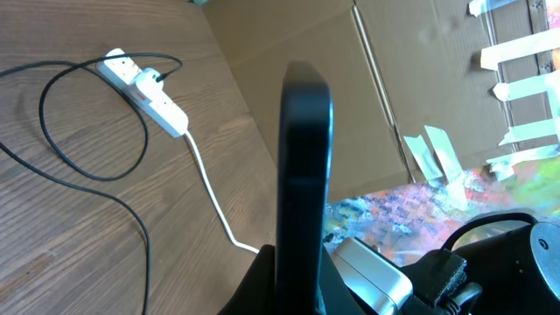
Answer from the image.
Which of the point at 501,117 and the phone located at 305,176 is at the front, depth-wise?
phone located at 305,176

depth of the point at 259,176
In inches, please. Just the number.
36.9

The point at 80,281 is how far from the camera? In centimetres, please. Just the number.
38.7

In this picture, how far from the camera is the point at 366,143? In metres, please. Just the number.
0.965

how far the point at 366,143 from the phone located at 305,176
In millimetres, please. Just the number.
955

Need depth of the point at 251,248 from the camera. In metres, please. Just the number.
0.765

